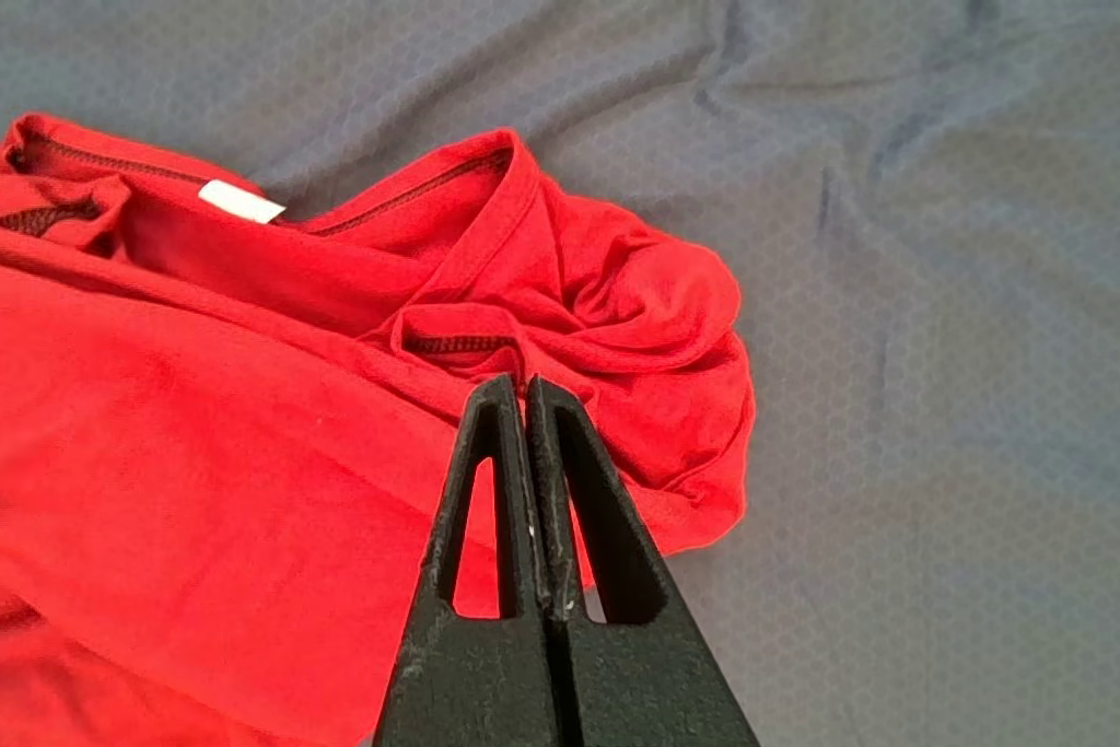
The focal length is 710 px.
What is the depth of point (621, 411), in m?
0.253
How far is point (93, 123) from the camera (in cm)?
30.4
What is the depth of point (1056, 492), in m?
0.292
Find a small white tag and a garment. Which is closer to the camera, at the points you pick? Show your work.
Small white tag: pixel (248, 206), depth: about 27.5 cm
Garment: pixel (113, 386), depth: about 22.7 cm
Comparison: 22.7 < 27.5
Closer to the camera: garment
